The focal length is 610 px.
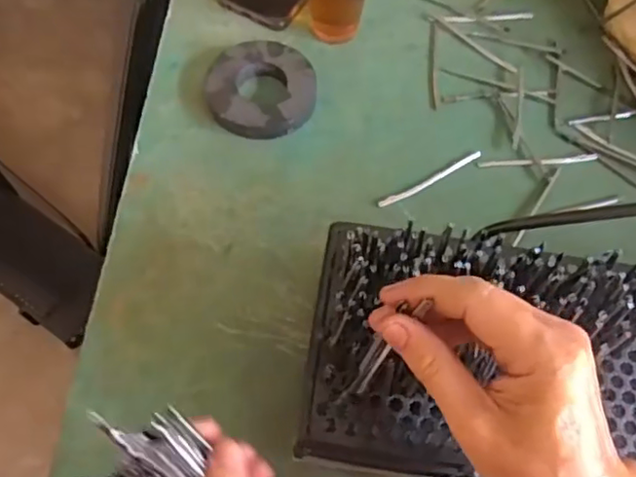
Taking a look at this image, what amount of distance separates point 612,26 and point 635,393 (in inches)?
15.32

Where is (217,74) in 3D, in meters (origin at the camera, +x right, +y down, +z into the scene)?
(-0.089, -0.146, 0.554)

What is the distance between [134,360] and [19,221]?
2.634 ft

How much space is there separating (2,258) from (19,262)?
1.39 inches

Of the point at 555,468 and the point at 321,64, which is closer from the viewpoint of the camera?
the point at 555,468

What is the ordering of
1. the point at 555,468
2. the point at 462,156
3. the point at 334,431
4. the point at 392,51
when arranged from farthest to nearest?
the point at 392,51 > the point at 462,156 > the point at 334,431 > the point at 555,468

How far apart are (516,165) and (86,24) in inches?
50.79

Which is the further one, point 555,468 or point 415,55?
point 415,55

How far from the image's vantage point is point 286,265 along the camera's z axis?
0.485m

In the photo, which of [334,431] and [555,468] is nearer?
[555,468]

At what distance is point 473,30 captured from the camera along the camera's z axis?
600mm

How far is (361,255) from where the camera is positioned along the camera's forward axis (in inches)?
14.00

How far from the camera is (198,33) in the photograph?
0.592 meters

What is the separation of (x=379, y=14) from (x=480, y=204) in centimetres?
22.7

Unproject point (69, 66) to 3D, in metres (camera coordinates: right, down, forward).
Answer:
(-0.564, -0.388, 1.413)

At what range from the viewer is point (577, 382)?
0.787 ft

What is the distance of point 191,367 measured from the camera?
0.440m

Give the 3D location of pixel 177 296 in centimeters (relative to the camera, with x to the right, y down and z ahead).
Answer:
(-10.7, 4.5, 46.7)

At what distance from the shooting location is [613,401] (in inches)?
14.05

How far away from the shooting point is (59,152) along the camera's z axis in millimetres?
1214

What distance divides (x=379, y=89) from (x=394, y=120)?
0.038 meters

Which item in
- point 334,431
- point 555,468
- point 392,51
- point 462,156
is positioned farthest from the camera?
point 392,51

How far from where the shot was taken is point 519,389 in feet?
0.801
